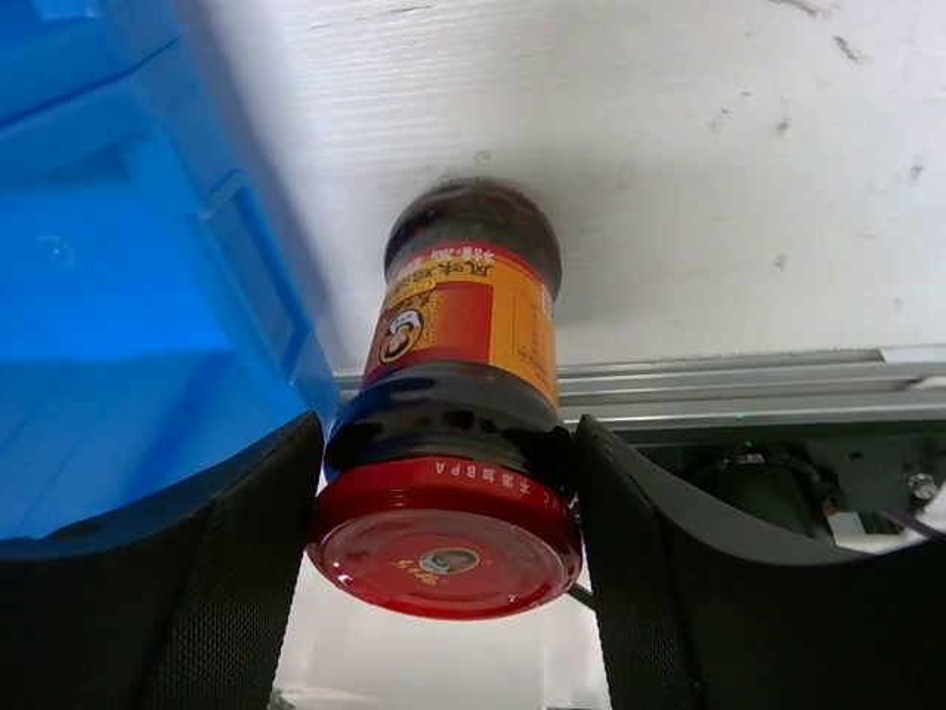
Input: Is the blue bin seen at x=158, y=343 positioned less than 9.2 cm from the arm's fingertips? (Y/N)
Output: N
